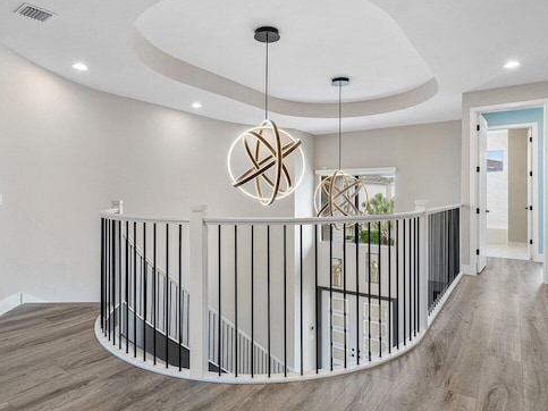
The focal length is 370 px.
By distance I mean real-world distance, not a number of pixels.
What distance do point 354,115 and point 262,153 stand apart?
1.78 meters

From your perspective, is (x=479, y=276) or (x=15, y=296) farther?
(x=479, y=276)

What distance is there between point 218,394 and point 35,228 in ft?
9.33

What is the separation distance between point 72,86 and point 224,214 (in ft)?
10.0

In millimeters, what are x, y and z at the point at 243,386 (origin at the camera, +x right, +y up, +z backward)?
(-180, -1060, -2166)

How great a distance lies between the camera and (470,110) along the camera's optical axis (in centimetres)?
468

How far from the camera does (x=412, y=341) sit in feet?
8.94

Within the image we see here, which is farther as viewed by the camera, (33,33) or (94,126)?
(94,126)

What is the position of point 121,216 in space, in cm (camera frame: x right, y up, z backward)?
(-110, -8, -265)

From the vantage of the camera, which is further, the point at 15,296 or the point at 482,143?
the point at 482,143

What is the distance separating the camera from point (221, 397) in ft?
6.73

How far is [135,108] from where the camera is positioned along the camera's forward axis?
4.89 metres

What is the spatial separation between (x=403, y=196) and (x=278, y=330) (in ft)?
11.9

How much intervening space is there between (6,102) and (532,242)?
749cm

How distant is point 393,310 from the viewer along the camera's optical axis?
6.22 meters

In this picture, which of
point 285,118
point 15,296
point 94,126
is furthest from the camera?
point 285,118

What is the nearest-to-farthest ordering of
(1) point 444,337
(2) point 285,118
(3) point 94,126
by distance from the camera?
(1) point 444,337 → (3) point 94,126 → (2) point 285,118

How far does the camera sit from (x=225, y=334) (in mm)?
6794

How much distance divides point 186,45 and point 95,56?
2.88ft

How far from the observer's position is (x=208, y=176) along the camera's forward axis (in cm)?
604

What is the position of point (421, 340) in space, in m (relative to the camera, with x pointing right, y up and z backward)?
(1.11, -1.01, -2.79)

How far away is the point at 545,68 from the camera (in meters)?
3.84

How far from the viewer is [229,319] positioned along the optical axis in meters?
6.85
